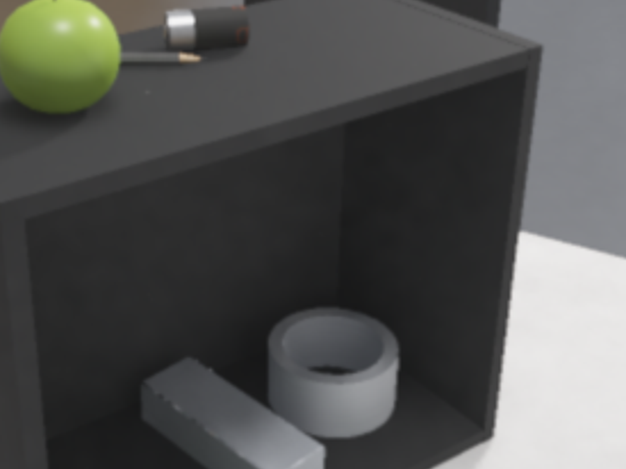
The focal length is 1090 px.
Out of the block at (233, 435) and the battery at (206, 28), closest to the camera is the battery.
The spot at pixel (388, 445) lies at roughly 82.3 centimeters from the camera.
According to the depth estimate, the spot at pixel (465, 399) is 84.9 centimeters from the camera.
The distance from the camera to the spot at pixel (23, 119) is 58.2 centimeters.
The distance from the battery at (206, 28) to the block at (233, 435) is 28.4 centimeters.
